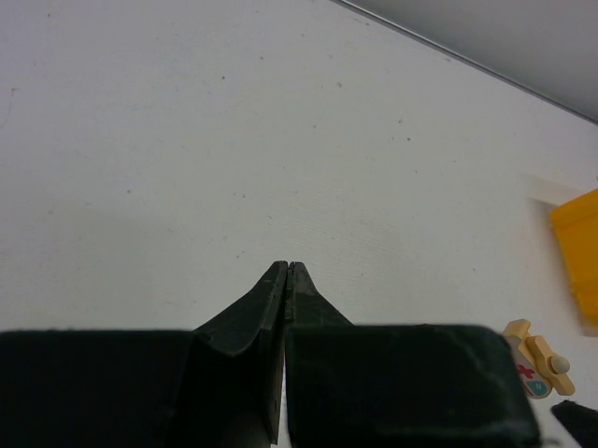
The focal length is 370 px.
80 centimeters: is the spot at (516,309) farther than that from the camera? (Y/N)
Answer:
N
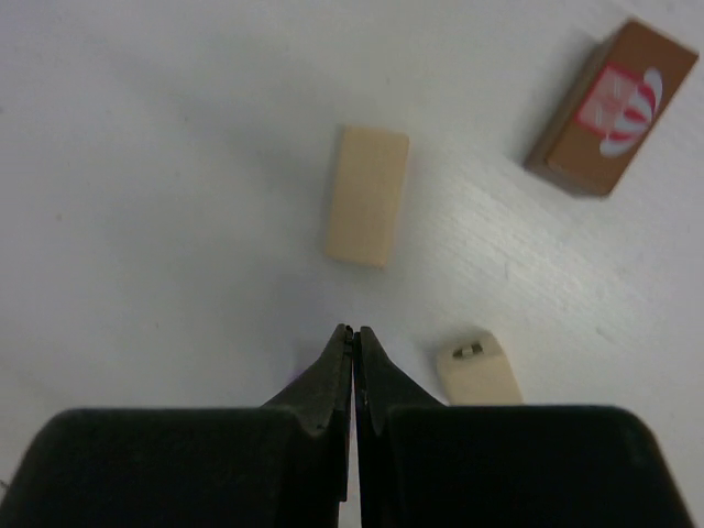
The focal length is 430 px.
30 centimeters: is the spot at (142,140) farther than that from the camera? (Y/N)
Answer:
N
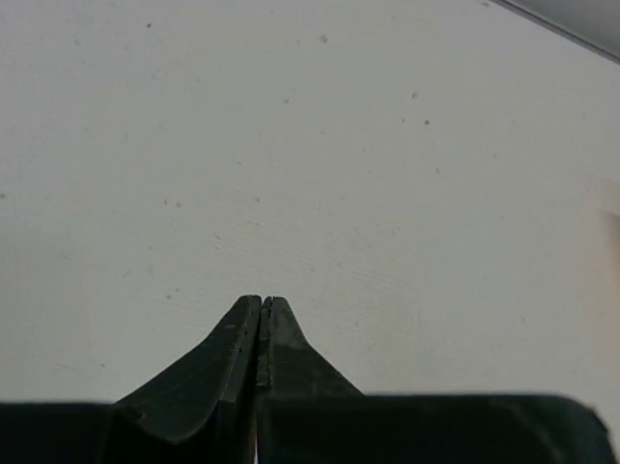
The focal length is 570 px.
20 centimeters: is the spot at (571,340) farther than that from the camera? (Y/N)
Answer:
Y
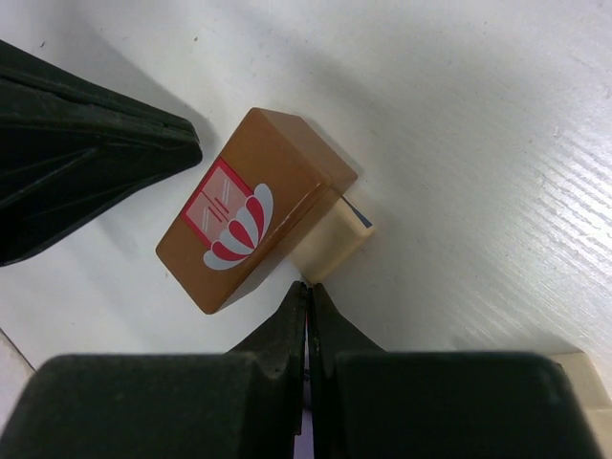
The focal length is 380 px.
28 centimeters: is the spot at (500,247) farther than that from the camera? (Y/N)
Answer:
N
